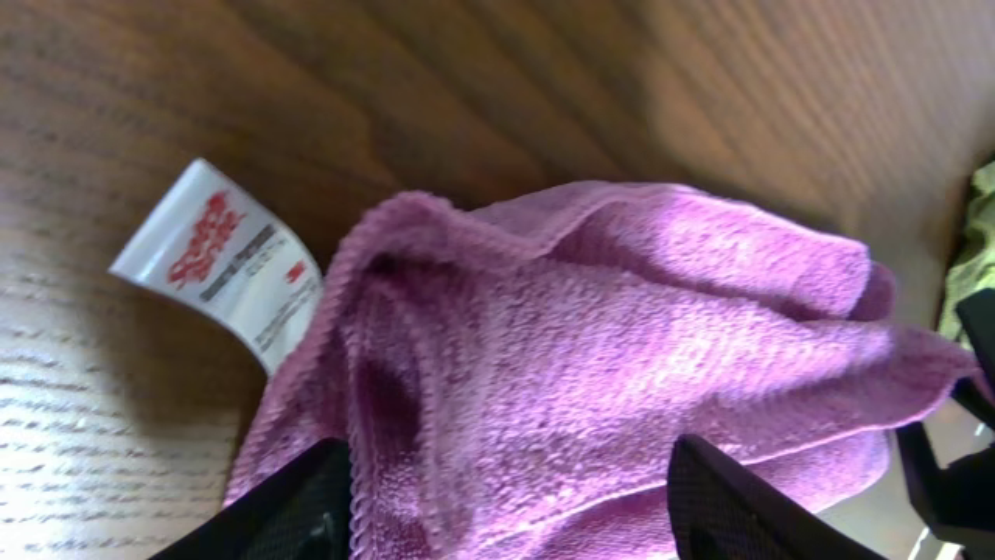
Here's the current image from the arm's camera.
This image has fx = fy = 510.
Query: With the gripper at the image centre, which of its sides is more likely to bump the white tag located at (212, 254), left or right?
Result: left
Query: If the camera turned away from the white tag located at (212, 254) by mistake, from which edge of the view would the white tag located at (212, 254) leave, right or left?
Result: left
